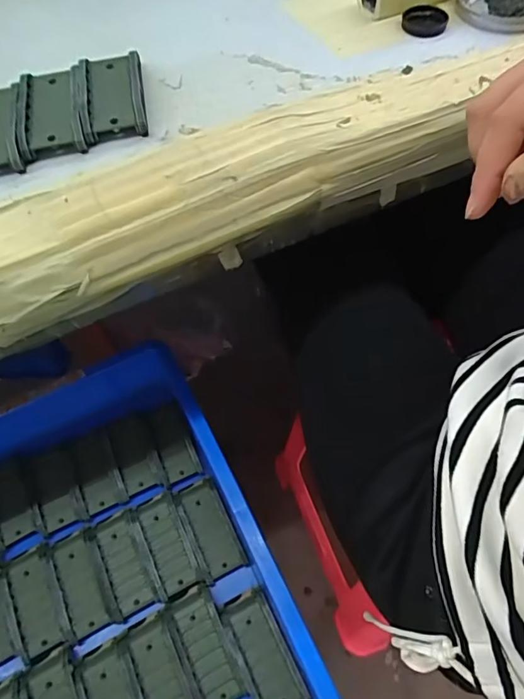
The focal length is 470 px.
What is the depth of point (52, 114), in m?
0.327
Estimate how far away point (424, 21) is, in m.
0.379
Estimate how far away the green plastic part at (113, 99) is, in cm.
34.1
